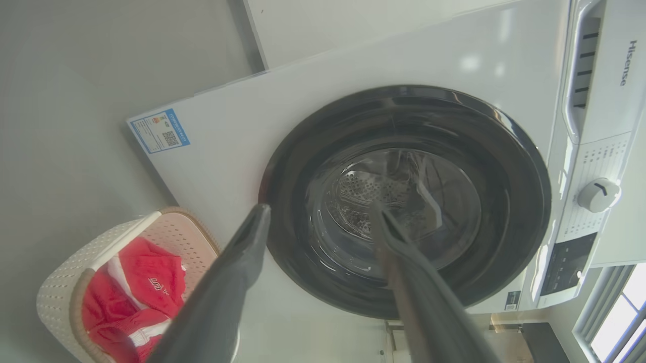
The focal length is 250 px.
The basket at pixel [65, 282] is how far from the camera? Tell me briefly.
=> Seen from the camera, the basket at pixel [65, 282] lies at a depth of 0.281 metres.
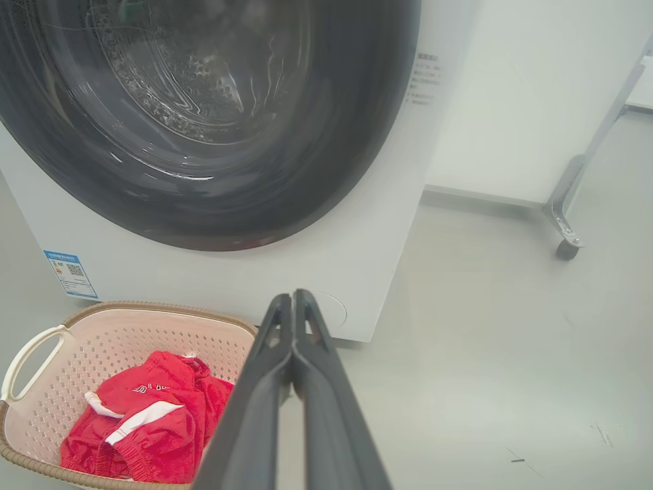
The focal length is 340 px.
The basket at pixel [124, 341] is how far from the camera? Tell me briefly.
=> Seen from the camera, the basket at pixel [124, 341] lies at a depth of 0.487 metres.
